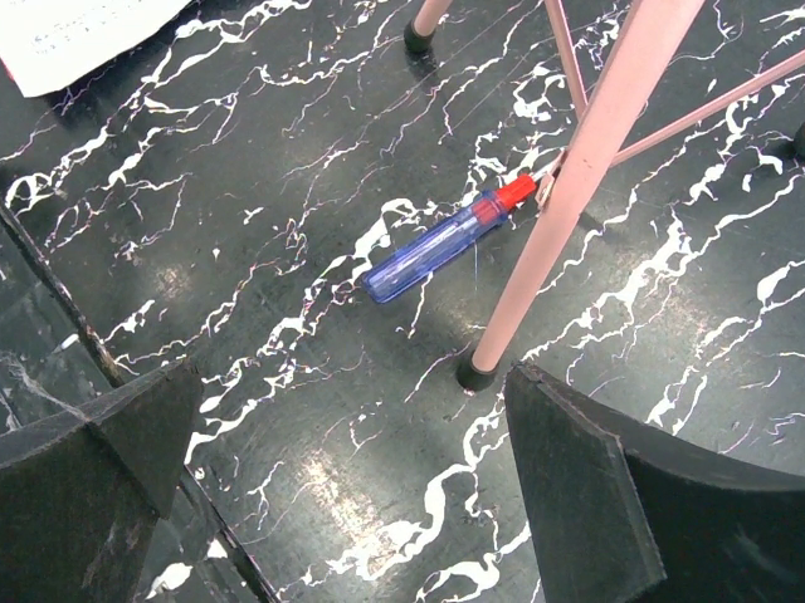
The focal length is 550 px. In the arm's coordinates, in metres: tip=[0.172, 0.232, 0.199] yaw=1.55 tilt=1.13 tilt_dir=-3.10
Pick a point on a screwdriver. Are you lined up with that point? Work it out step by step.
Screwdriver: at (459, 231)
Spot straight below the gripper: (404, 413)
Offset right in the image ≈ 0.038 m
Offset up in the image ≈ 0.105 m
Image right, in the arm's axes = (cos(yaw), sin(yaw)) = (cos(1.55), sin(1.55)) = (0.021, 1.000)
Image up, in the arm's axes = (-sin(yaw), cos(yaw)) = (-1.000, 0.021)
Move = offset right × image right + offset up × image up = 0.038 × (0.021, 1.000) + 0.105 × (-1.000, 0.021) = (-0.104, 0.040) m
Goal = tip + move = (0.172, 0.232) + (-0.104, 0.040) = (0.068, 0.272) m
Length of the move = √((-0.104)² + 0.040²) = 0.111 m
Lined up (within 0.02 m)? 0.111 ≥ 0.02, so no
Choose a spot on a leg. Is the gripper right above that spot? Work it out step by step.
Leg: at (655, 43)
Spot straight below the gripper: (404, 413)
Offset right in the image ≈ 0.083 m
Offset up in the image ≈ 0.079 m
Image right, in the arm's axes = (cos(yaw), sin(yaw)) = (cos(1.55), sin(1.55)) = (0.021, 1.000)
Image up, in the arm's axes = (-sin(yaw), cos(yaw)) = (-1.000, 0.021)
Move = offset right × image right + offset up × image up = 0.083 × (0.021, 1.000) + 0.079 × (-1.000, 0.021) = (-0.077, 0.085) m
Goal = tip + move = (0.172, 0.232) + (-0.077, 0.085) = (0.095, 0.317) m
Length of the move = √((-0.077)² + 0.085²) = 0.115 m
Lined up (within 0.02 m)? 0.115 ≥ 0.02, so no
